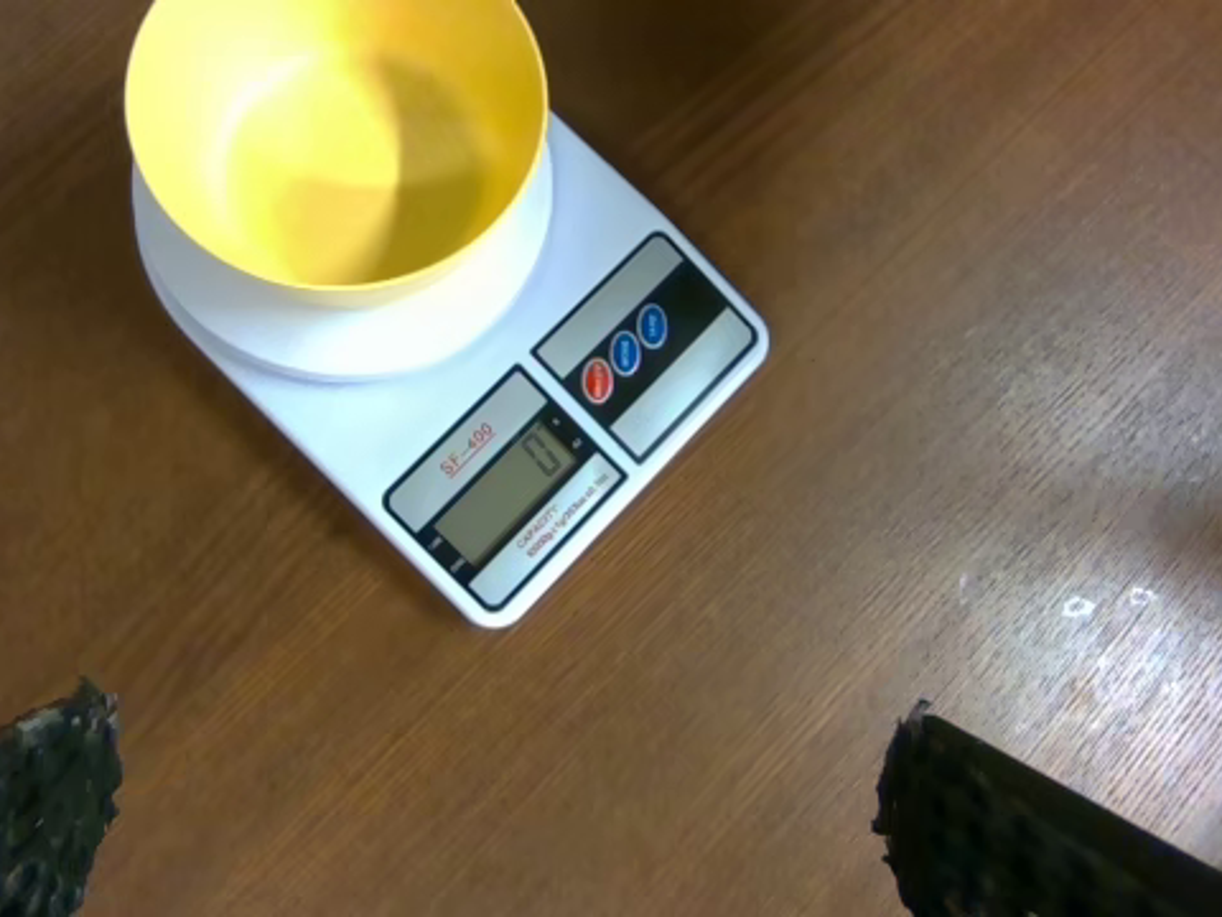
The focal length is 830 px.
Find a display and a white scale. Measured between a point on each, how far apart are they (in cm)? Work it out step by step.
Display: at (520, 480), depth ≈ 28.7 cm
White scale: at (492, 403), depth ≈ 28.7 cm
Difference across the image ≈ 2.8 cm
Depth difference = 28.7 - 28.7 = 0.0 cm
Straight-line distance = √(difference across the image² + depth difference²) = √(2.8² + 0.0²) = 2.8 cm
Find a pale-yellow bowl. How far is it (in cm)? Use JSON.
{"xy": [339, 115], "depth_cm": 28.0}
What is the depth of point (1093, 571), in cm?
31.6
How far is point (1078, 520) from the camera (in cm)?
31.9
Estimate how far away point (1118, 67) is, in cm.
35.7
